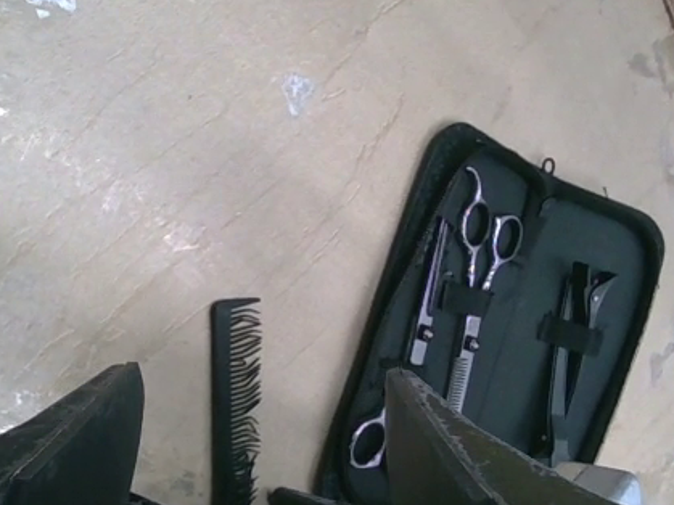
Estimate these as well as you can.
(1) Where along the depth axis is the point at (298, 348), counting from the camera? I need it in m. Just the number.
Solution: 0.325
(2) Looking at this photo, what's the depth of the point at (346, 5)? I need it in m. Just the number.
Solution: 0.305
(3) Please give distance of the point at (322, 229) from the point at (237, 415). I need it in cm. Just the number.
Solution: 9.3
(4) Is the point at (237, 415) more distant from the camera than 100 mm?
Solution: Yes.
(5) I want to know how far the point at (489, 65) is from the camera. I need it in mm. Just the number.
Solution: 372
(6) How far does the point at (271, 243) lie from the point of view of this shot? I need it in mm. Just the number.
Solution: 303
